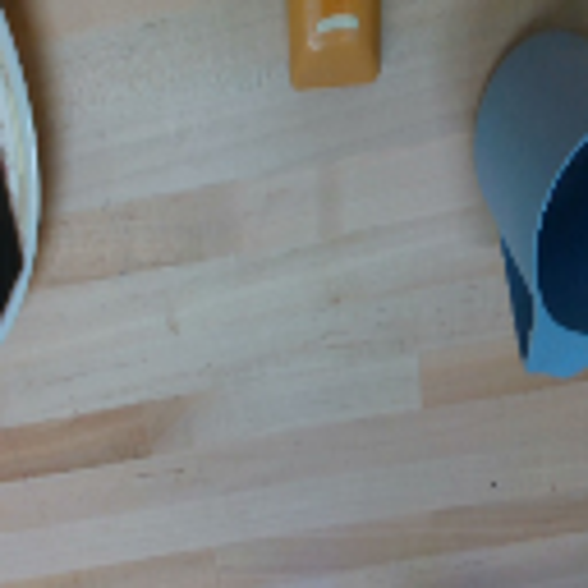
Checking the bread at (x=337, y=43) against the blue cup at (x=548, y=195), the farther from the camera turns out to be the bread.
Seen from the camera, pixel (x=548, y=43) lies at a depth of 28.7 centimetres.
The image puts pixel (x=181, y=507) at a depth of 41.4 centimetres.
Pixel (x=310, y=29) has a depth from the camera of 27.1 centimetres.
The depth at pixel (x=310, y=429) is 39.2 centimetres.
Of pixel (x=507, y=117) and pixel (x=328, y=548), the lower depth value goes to pixel (x=507, y=117).
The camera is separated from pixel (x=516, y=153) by 26.3 centimetres.
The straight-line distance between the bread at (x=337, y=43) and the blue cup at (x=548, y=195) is 10.9 centimetres.
